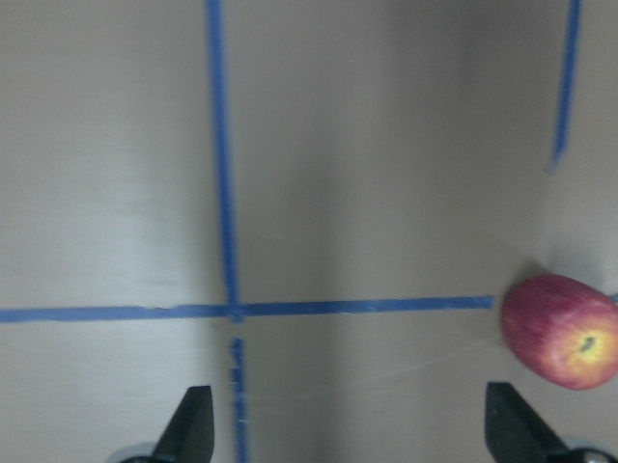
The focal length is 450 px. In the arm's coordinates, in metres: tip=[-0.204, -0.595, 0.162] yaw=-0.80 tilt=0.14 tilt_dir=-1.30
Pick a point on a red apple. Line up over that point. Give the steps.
Red apple: pixel (558, 322)
Where the gripper would land: (300, 270)
Offset right in the picture ≈ 0.168 m
Offset up in the picture ≈ -0.031 m
Picture right, in the arm's axes = (cos(yaw), sin(yaw)) = (cos(-0.80), sin(-0.80)) = (0.697, -0.717)
Picture up, in the arm's axes = (-sin(yaw), cos(yaw)) = (0.717, 0.697)
Move = offset right × picture right + offset up × picture up = 0.168 × (0.697, -0.717) + (-0.031) × (0.717, 0.697) = (0.095, -0.142) m
Target = tip + move = (-0.204, -0.595) + (0.095, -0.142) = (-0.109, -0.737) m
Distance to move = √(0.095² + (-0.142)²) = 0.171 m
Lined up already (within 0.02 m)? 0.171 ≥ 0.02, so no
